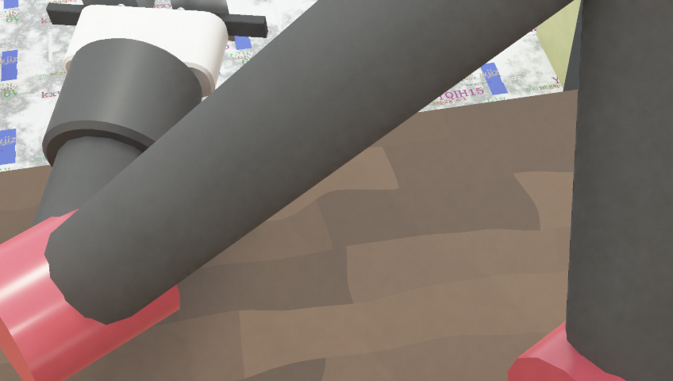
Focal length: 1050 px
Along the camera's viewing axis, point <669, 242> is 37.4 centimeters out.
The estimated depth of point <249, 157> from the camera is 38.4 centimeters.
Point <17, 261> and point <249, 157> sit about 14.3 centimeters from each other.
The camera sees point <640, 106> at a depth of 33.8 centimeters.
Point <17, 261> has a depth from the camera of 46.4 centimeters.
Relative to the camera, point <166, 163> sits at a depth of 41.0 centimeters.
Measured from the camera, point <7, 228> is 67.1 centimeters away.
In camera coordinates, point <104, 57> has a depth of 52.8 centimeters.
